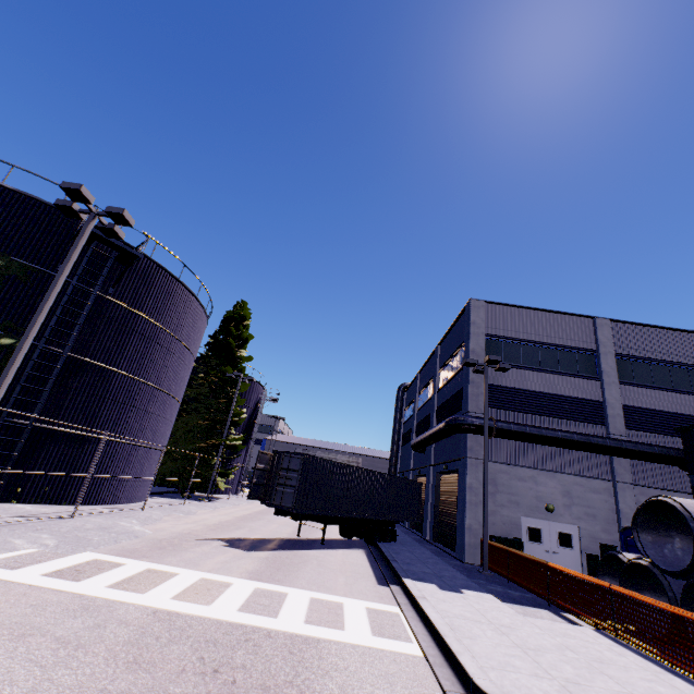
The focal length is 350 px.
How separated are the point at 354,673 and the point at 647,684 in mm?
5367

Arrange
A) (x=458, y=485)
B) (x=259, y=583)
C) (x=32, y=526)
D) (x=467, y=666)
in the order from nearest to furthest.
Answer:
1. (x=467, y=666)
2. (x=259, y=583)
3. (x=32, y=526)
4. (x=458, y=485)

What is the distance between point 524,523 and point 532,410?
6.12 metres

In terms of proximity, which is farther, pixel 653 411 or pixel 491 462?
pixel 653 411

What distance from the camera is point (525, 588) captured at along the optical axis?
12960mm

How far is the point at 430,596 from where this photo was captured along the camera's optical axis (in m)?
9.64

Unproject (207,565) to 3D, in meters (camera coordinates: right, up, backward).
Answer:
(-3.99, -6.28, -9.97)

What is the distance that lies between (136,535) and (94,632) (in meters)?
7.67

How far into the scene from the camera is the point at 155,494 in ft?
82.2

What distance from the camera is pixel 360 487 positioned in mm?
18110

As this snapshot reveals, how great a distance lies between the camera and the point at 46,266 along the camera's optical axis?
15.2m

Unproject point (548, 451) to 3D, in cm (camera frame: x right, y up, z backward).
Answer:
(1128, -588, -1951)

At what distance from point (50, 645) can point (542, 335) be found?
24.5 m

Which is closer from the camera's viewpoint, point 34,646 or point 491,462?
point 34,646

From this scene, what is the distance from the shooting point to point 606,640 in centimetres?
838

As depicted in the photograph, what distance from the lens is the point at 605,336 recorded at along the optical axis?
72.3 feet

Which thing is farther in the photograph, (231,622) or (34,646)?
(231,622)

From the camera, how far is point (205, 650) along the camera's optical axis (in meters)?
5.41

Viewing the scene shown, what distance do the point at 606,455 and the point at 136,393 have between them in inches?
1012

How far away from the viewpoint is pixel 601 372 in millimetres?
21142

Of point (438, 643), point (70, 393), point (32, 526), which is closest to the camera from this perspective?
point (438, 643)

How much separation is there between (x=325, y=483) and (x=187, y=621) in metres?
10.2

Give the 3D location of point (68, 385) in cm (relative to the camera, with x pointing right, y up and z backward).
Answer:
(-1217, -169, -1521)
